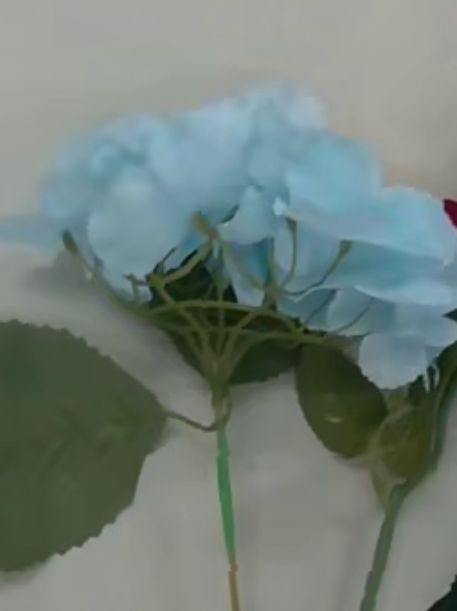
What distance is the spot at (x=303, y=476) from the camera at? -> Approximately 28.5 cm.
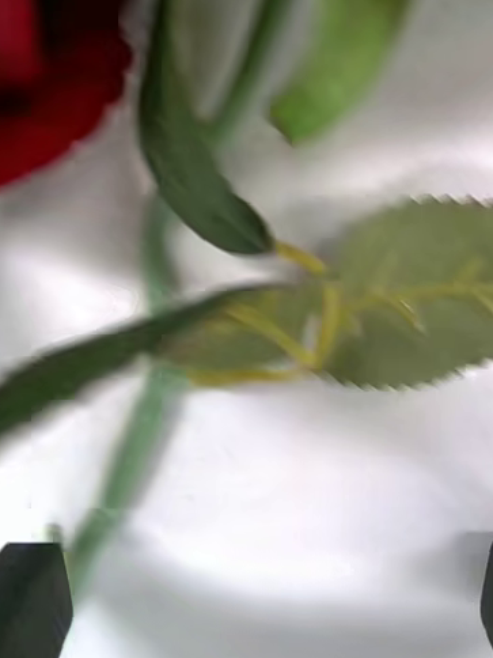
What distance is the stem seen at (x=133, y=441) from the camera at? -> Approximately 10.9 cm.
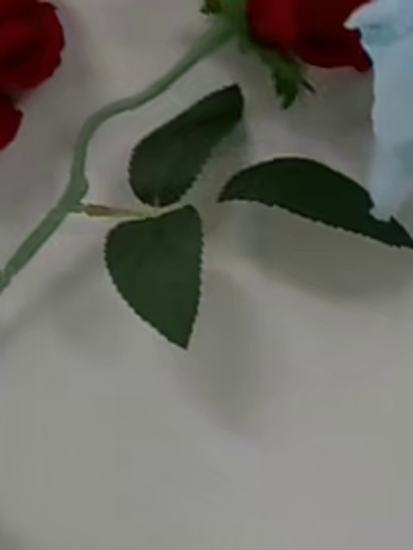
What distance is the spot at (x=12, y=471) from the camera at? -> Approximately 29.4 cm.
